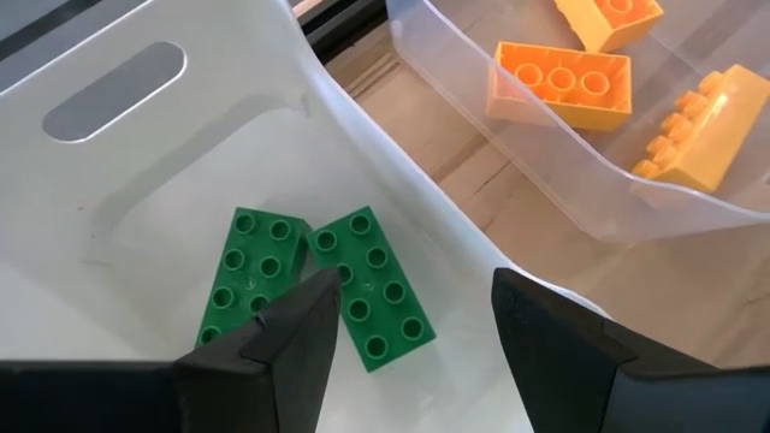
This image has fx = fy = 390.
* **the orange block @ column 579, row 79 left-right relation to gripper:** right
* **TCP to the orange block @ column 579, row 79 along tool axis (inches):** 4.2
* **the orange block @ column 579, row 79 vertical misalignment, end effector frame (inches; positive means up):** 2.2
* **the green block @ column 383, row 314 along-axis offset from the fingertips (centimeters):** 4.3
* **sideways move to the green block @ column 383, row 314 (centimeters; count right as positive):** -1.2
